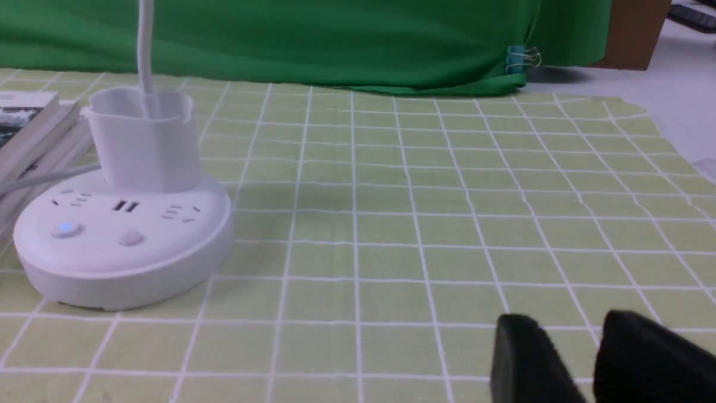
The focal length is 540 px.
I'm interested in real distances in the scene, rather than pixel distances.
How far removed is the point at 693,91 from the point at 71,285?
2.436ft

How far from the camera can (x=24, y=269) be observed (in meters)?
0.360

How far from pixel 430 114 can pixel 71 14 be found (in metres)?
0.434

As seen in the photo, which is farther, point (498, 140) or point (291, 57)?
point (291, 57)

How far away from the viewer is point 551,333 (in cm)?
33.1

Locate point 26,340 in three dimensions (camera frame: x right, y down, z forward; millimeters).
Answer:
(-188, 79, 310)

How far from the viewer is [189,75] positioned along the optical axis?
65.9 centimetres

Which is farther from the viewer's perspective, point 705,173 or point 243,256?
point 705,173

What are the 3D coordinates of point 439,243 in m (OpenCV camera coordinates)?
(0.062, 0.032, 0.405)

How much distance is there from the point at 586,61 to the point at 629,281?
0.392 meters

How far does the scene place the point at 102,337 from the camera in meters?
0.315

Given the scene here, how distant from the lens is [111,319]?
0.327 metres

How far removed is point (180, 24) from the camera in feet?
2.096

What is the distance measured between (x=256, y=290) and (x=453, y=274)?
0.136 metres

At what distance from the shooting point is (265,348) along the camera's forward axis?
31.3 cm

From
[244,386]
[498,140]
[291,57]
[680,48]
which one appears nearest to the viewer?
[244,386]

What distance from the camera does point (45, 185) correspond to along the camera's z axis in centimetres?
44.5

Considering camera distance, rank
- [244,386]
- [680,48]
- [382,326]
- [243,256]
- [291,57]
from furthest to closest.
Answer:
[680,48]
[291,57]
[243,256]
[382,326]
[244,386]

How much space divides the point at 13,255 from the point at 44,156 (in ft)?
0.401

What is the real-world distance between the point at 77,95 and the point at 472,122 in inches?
17.34

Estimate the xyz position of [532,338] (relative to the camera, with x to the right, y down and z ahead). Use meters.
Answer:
(0.032, 0.025, 0.097)

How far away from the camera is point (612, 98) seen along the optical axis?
2.184 feet

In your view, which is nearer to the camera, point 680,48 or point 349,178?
point 349,178
